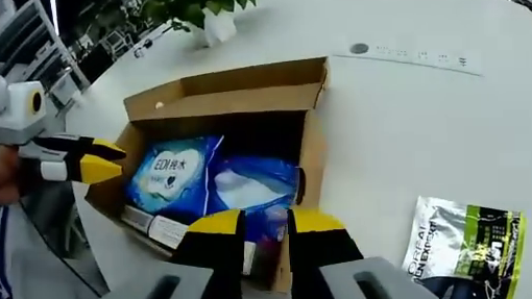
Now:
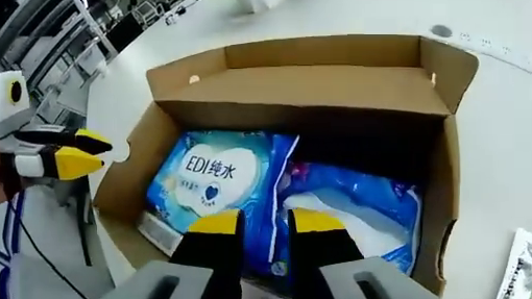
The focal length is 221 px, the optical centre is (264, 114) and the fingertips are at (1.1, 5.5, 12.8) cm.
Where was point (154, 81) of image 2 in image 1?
[130, 107]
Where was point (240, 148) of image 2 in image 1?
[189, 149]
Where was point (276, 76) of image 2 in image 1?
[216, 99]
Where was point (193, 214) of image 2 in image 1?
[161, 198]
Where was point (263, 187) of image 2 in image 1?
[202, 170]
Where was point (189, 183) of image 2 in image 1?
[156, 178]
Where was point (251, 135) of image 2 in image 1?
[196, 140]
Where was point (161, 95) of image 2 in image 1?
[135, 116]
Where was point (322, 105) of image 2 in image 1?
[235, 112]
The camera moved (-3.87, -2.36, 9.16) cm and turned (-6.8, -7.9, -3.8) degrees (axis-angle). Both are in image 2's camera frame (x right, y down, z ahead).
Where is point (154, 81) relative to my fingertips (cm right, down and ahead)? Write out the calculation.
Match in image 1: (130, 107)
Lens distortion: too large to triangulate
Depth ≈ 24.4 cm
Right of the camera ≈ -13.4 cm
Down from the camera ≈ -4.0 cm
Offset = (right, down, depth) − fingertips = (-13.4, -4.0, 24.4) − (1.1, 5.5, 12.8) = (-14.5, -9.5, 11.6) cm
Between the fingers? no
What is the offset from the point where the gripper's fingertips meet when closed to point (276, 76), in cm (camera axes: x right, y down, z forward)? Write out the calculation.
Match in image 1: (216, 99)
Lens distortion: too large to triangulate
Depth ≈ 24.4 cm
Right of the camera = (x − centre x) × depth ÷ focal length = (276 − 264) × 24.4 ÷ 221 = 1.3 cm
Down from the camera = (y − centre y) × depth ÷ focal length = (76 − 114) × 24.4 ÷ 221 = -4.2 cm
Offset = (right, down, depth) − fingertips = (1.3, -4.2, 24.4) − (1.1, 5.5, 12.8) = (0.2, -9.7, 11.6) cm
Between the fingers? no
